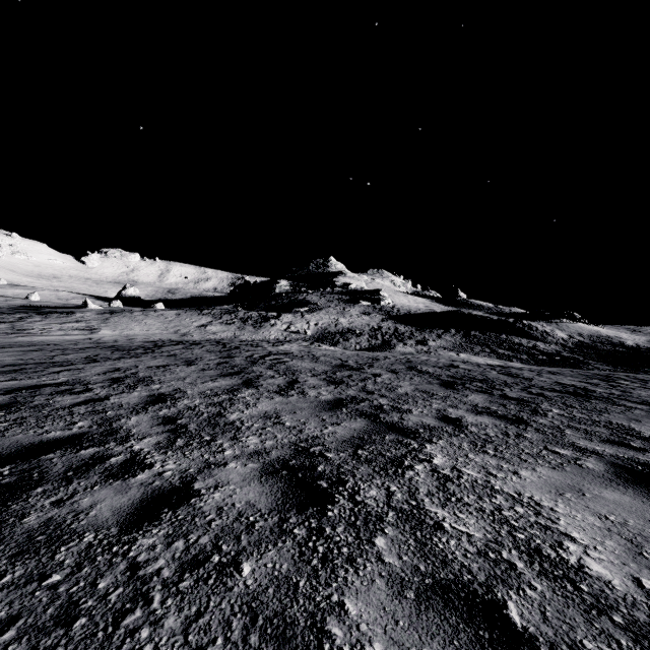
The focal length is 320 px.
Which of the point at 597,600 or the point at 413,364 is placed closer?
the point at 597,600

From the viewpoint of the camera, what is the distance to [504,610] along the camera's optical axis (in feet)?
4.41

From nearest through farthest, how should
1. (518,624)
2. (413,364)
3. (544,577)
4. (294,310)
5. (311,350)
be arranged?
1. (518,624)
2. (544,577)
3. (413,364)
4. (311,350)
5. (294,310)

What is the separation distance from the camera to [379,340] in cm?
2814

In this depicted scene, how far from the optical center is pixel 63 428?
13.0ft

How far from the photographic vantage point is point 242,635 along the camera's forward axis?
123 centimetres

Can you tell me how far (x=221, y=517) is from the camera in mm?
2102

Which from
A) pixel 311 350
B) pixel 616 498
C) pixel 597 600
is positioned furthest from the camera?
pixel 311 350

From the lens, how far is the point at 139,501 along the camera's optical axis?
233 cm

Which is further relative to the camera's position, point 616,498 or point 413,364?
point 413,364

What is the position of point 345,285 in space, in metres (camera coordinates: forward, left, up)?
(66.00, -4.23, 7.94)

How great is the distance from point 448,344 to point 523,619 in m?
27.6

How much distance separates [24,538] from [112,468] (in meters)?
1.05

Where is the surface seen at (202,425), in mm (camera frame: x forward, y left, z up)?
(4309, 1622, -1326)

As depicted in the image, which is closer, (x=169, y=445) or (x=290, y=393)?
(x=169, y=445)

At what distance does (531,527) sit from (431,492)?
0.65m

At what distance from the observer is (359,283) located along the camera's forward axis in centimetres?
6919

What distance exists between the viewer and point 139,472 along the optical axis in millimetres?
2857

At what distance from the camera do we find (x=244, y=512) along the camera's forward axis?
2.17 m

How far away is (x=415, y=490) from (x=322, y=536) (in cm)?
94

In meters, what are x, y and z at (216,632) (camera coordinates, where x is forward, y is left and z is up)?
(1.25, 0.42, -1.18)

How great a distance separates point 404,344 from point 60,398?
2321cm

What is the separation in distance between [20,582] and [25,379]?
293 inches
